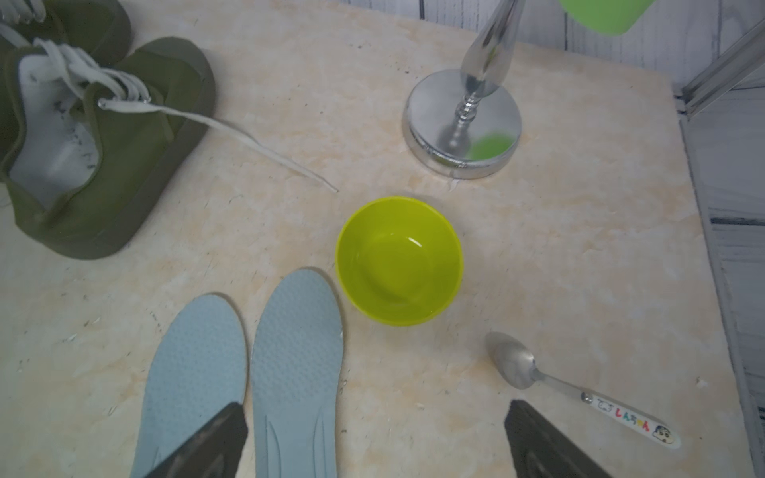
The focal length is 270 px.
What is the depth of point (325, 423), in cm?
23.1
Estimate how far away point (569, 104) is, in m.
0.371
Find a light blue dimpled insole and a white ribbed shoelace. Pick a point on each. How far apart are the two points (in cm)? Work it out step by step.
Light blue dimpled insole: at (296, 364), depth ≈ 24.6 cm
White ribbed shoelace: at (73, 65), depth ≈ 23.4 cm
Gap in the image plane ≈ 31.3 cm
Depth gap = 24.6 − 23.4 = 1.2 cm
Total distance = √(gap in the image plane² + depth gap²) = √(31.3² + 1.2²) = 31.3 cm
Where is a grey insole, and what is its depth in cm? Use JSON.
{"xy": [67, 148], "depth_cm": 24.0}
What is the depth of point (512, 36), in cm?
23.5
